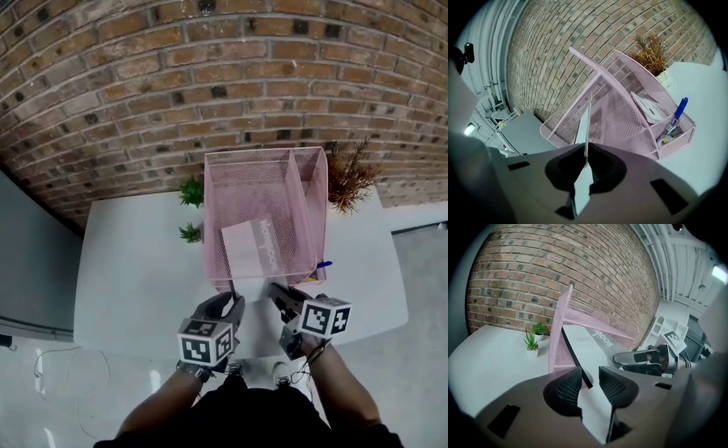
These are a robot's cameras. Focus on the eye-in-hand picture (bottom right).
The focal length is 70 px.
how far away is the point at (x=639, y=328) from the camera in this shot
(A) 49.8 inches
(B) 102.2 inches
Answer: A
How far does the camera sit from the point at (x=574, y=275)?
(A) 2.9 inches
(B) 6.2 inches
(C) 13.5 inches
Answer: C
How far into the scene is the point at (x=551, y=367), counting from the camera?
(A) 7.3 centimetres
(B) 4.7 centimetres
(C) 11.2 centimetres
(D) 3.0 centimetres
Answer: C
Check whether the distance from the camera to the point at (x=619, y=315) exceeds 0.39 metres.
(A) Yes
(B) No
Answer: A
